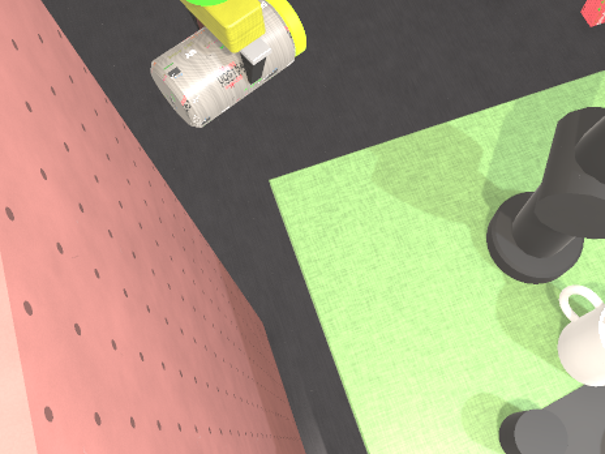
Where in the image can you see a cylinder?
[533, 437]

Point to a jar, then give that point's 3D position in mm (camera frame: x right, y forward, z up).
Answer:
(222,73), at (-73, 539, 144)

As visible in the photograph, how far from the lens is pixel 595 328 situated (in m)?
0.531

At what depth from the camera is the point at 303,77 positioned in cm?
171.1

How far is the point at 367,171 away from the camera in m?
0.734

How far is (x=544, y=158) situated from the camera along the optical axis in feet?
2.371

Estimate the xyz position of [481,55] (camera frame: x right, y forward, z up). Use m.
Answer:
(0.561, 1.698, 0.533)

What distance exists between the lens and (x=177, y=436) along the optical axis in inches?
14.02

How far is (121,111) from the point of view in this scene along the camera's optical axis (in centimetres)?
170.8

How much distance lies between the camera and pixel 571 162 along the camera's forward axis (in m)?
0.479

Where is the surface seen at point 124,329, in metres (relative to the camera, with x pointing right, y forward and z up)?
(-0.101, 0.331, -0.060)

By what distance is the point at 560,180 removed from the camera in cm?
47.9
